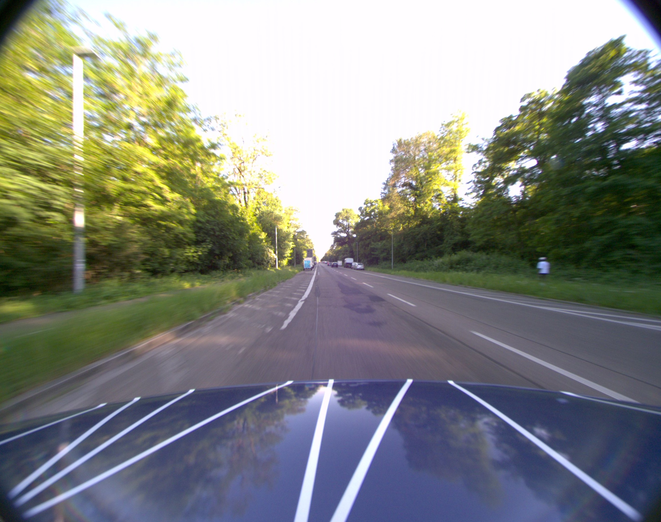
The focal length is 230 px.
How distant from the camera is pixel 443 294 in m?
10.9

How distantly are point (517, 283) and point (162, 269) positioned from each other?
62.4 feet

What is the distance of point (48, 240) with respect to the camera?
703 cm

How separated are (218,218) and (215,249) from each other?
2.24 m

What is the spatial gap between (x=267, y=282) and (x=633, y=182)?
21069 millimetres

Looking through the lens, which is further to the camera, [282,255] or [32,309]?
[282,255]

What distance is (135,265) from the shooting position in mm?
11648

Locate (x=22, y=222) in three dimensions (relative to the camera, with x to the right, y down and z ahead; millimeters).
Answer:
(-8206, -1087, 6156)

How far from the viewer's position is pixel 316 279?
70.2 ft

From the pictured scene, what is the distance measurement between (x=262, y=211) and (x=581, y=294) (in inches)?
2097

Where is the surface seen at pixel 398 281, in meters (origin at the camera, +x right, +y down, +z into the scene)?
(5.10, 1.37, 17.74)

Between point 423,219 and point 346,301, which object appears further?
point 423,219

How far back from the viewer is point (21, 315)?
6.11 metres

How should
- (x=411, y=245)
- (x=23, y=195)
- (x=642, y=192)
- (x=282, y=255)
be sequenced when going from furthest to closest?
(x=282, y=255), (x=411, y=245), (x=642, y=192), (x=23, y=195)

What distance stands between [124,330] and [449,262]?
1057 inches

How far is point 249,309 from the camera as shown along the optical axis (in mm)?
8724

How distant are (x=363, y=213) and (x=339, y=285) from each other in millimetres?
50574

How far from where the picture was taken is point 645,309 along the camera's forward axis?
7.01 meters

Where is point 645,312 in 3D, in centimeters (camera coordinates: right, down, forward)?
(942, 146, 698)

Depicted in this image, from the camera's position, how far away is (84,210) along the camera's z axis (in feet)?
28.1

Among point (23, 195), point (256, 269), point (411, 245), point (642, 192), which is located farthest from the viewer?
point (411, 245)

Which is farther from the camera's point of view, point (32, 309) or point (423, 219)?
point (423, 219)

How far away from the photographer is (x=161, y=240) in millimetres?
12940
